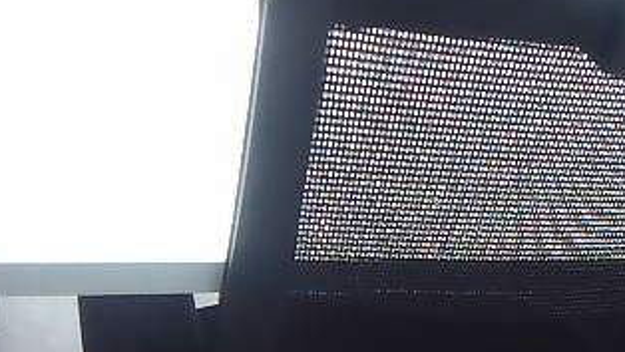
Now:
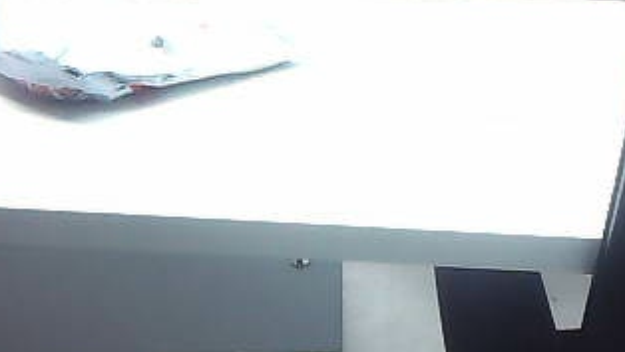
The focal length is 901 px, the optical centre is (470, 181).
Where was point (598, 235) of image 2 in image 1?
[221, 260]
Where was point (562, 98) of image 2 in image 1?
[202, 99]
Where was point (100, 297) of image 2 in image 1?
out of view
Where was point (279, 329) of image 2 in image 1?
out of view
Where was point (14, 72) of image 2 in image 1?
out of view
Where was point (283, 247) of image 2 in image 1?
out of view
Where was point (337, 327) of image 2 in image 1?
out of view
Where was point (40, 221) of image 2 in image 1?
out of view
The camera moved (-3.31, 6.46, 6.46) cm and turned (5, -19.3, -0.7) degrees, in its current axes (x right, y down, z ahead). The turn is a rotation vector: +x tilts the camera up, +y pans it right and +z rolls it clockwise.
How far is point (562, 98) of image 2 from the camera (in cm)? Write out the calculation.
Same point in image 1: (202, 99)
Lens distortion: small
With the camera's turn undone = (202, 99) rotated by (-5, 19.3, 0.7) degrees = (514, 179)
Shift in y = 179 - 98 = 81 px
Pixels from centre = 179 - 181 = -2 px
Depth = (focal length · move down - pixels from centre · move ahead) / shift = (901 · 6.46 - (-2) · 6.46) / 81 = (5820.46 - (-12.92)) / 81 = 5833.38 / 81 = 72.0 cm
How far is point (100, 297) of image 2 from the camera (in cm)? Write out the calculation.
Same point in image 1: out of view, so can't triangulate
Depth by eye ≈ 78.5 cm
